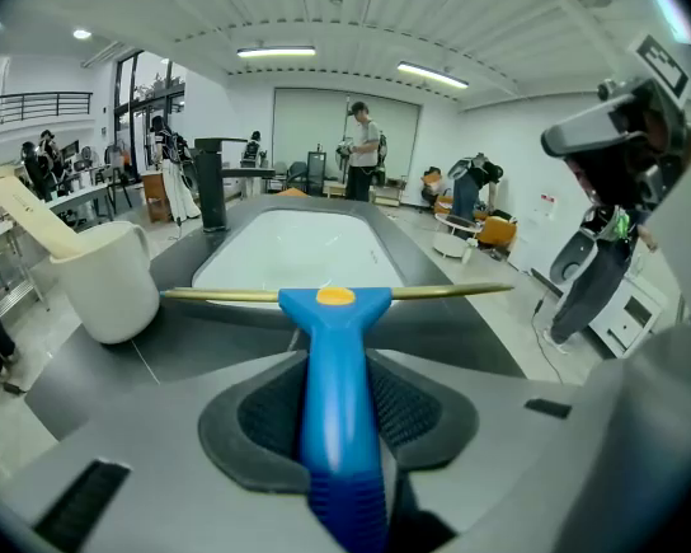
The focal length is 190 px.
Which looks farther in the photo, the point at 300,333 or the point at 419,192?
the point at 419,192

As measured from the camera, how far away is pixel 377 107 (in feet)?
11.702

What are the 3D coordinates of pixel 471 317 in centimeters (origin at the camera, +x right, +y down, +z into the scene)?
(16.3, 5.4, 22.2)

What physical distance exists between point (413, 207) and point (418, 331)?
206.10 inches

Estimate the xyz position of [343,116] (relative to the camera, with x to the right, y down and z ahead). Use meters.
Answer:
(-0.009, -3.739, 3.618)

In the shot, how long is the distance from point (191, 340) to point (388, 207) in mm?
4623

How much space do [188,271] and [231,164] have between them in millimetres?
5013

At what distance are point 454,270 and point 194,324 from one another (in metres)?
2.346

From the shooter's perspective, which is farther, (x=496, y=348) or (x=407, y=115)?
(x=407, y=115)

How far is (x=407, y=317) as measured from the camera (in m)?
0.215

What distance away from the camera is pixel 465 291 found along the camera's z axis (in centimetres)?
16.6

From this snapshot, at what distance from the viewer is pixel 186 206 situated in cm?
210.3

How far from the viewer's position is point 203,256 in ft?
0.854

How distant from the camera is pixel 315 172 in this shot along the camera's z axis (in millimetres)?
3695

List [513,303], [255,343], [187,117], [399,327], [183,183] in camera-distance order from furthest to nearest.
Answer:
[187,117]
[183,183]
[513,303]
[399,327]
[255,343]

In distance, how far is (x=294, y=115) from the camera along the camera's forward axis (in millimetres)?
3461

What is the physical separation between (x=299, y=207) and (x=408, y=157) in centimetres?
499.0

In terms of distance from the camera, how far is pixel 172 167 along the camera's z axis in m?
1.699

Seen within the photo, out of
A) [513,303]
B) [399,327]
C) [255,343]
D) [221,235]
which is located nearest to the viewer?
[255,343]

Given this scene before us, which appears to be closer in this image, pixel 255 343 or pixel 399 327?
pixel 255 343

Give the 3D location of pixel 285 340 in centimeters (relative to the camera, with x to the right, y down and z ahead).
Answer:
(-5.6, 6.0, 17.0)

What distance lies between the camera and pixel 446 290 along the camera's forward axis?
16.5cm

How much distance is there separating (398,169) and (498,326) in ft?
14.579
